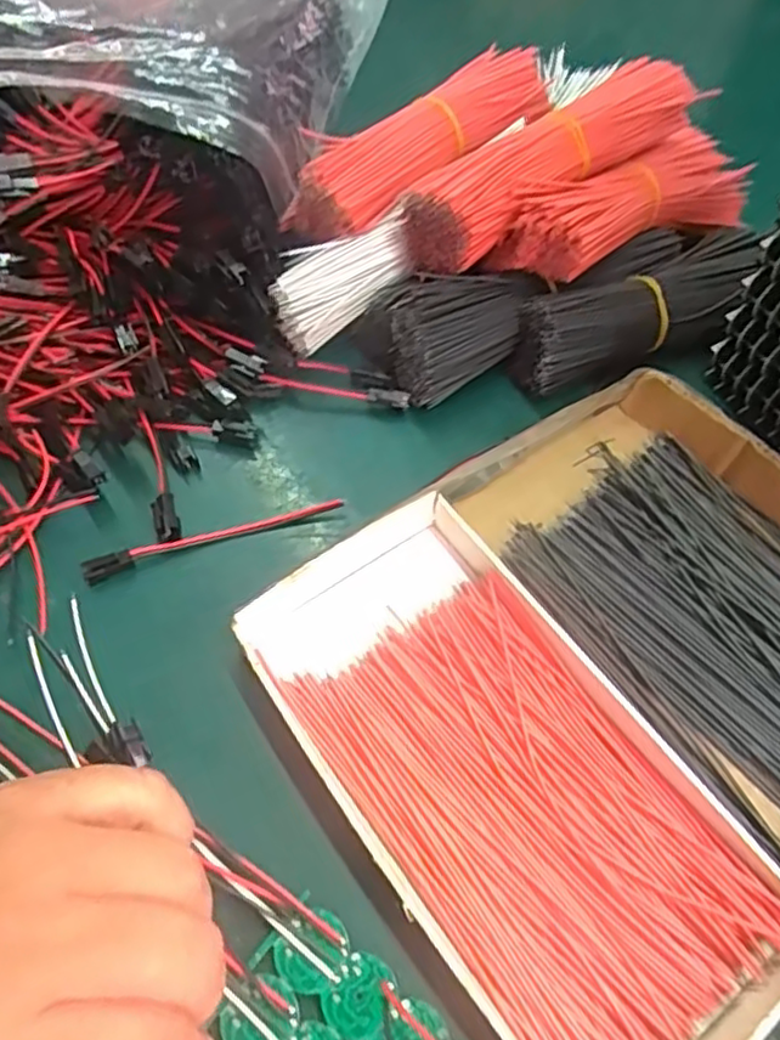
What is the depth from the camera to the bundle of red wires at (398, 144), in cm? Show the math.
Opposite edges: (281, 224), (538, 57)
True size across the line of sight ≈ 14.5 cm
Size in pixels = sqrt((538 - 281)^2 + (224 - 57)^2) = 306 px
Focal length ≈ 750 px
Distance from the camera = focal length * true size / size in pixels = 750 * 14.5 / 306 = 35.5 cm
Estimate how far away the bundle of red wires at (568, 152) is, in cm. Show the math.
Opposite edges: (406, 250), (681, 68)
True size across the line of sight ≈ 14.0 cm
Size in pixels = sqrt((681 - 406)^2 + (250 - 68)^2) = 330 px
Distance from the camera = focal length * true size / size in pixels = 750 * 14.0 / 330 = 31.8 cm
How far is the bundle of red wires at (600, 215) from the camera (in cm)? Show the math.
Opposite edges: (482, 263), (753, 167)
True size across the line of sight ≈ 13.0 cm
Size in pixels = sqrt((753 - 482)^2 + (263 - 167)^2) = 288 px
Distance from the camera = focal length * true size / size in pixels = 750 * 13.0 / 288 = 33.9 cm
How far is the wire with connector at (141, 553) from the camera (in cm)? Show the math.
Opposite edges: (83, 575), (342, 500)
True size across the line of sight ≈ 10.7 cm
Size in pixels = sqrt((342 - 83)^2 + (575 - 500)^2) = 270 px
Distance from the camera = focal length * true size / size in pixels = 750 * 10.7 / 270 = 29.7 cm
